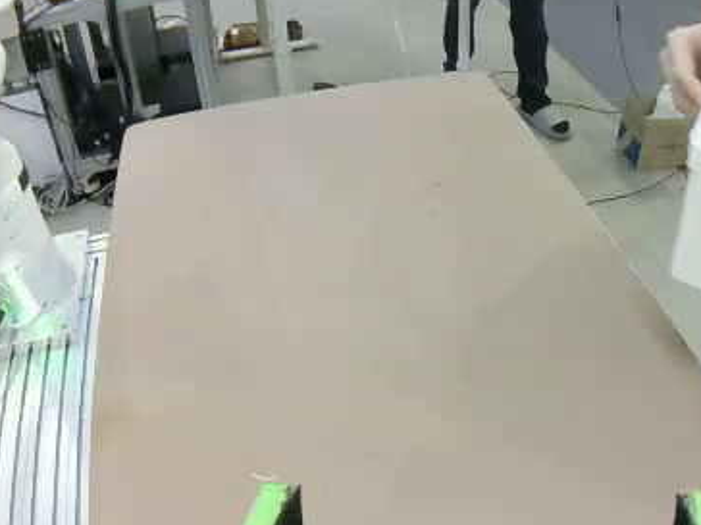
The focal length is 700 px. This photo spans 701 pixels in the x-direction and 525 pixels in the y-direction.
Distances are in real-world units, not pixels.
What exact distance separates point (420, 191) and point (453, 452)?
15.58 inches

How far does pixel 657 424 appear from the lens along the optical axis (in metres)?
0.58

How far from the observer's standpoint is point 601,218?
88.45 inches

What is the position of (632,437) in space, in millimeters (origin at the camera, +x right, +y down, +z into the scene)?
(253, 160, 579)

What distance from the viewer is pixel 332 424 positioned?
2.060 ft

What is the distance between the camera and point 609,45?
331.8 cm

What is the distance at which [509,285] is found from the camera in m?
0.74

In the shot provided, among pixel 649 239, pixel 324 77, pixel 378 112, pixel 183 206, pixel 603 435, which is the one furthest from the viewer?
pixel 324 77

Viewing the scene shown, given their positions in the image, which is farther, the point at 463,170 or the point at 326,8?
the point at 326,8

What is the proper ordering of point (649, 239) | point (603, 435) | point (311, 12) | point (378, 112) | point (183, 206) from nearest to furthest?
point (603, 435) → point (183, 206) → point (378, 112) → point (649, 239) → point (311, 12)

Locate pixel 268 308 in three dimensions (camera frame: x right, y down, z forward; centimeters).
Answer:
(-8.9, 4.9, 74.7)

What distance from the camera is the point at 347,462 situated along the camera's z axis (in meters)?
0.59

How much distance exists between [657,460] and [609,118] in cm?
245.8

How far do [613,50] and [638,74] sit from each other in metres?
0.29

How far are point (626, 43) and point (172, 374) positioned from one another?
3.34 m

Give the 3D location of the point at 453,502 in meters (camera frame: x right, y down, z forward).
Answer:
(0.083, 0.201, 0.552)

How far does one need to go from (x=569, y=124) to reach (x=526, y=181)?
2.01 metres

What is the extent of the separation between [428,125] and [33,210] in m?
0.58

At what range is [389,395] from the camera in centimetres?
64.6

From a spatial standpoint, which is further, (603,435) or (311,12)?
(311,12)

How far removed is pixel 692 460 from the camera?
551mm

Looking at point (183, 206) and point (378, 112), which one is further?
point (378, 112)

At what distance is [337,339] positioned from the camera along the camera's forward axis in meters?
0.71
